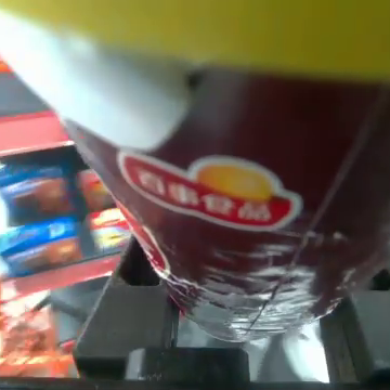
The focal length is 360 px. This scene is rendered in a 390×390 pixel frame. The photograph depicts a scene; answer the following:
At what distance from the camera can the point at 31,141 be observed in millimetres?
343

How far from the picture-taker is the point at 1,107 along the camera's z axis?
1.164 feet

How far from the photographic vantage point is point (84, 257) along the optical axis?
0.580 metres

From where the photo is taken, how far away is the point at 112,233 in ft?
1.967

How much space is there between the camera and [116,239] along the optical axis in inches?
23.67

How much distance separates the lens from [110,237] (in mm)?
597

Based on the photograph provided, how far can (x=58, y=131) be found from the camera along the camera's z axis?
14.08 inches
